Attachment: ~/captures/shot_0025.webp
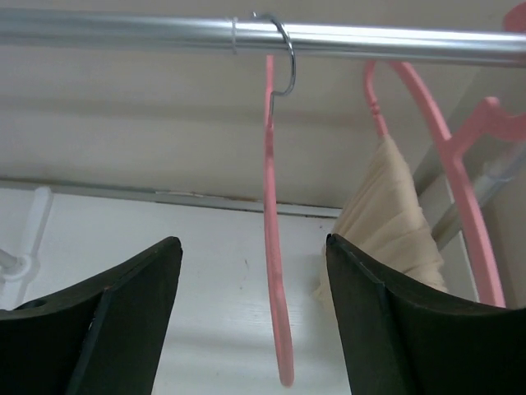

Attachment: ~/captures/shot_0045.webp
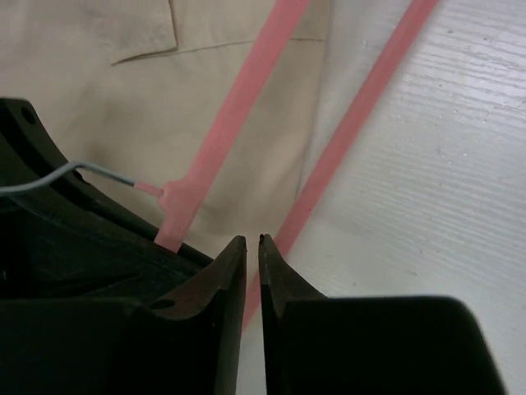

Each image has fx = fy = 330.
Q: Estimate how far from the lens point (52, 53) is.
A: It's about 25.8cm away.
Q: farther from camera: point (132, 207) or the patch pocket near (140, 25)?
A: Probably point (132, 207).
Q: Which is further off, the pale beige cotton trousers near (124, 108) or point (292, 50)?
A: It's the pale beige cotton trousers near (124, 108).
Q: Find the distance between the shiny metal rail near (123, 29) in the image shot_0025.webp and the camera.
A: That's 17.9cm.
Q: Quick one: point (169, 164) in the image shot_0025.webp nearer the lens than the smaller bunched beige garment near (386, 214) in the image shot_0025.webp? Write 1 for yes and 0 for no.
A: 0
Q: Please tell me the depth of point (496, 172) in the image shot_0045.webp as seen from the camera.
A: Close to 17.8cm.
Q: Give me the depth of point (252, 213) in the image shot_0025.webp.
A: I'd estimate 72.1cm.
